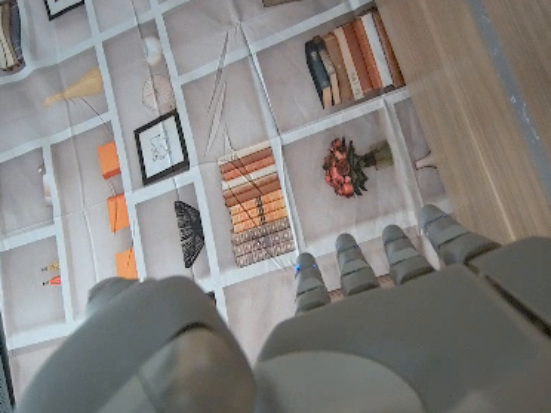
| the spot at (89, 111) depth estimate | 693 millimetres |
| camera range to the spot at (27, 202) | 707 millimetres |
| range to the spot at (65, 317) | 649 millimetres |
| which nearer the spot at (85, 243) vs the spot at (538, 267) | The spot at (538, 267) |
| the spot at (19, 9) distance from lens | 779 millimetres |
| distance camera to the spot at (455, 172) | 419 millimetres |
